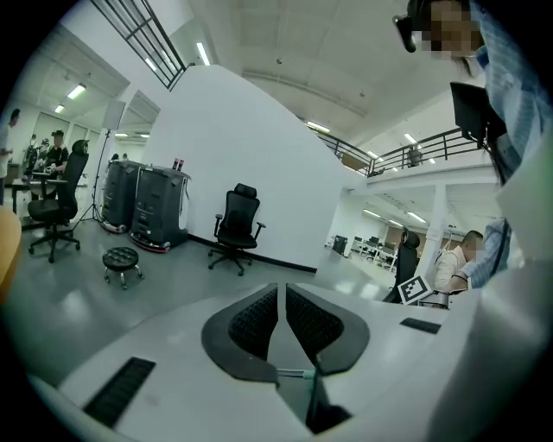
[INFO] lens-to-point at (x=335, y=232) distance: 16 feet
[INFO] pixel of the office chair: (x=236, y=226)
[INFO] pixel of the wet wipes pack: not in this picture
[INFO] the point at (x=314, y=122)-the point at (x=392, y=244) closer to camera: the point at (x=392, y=244)
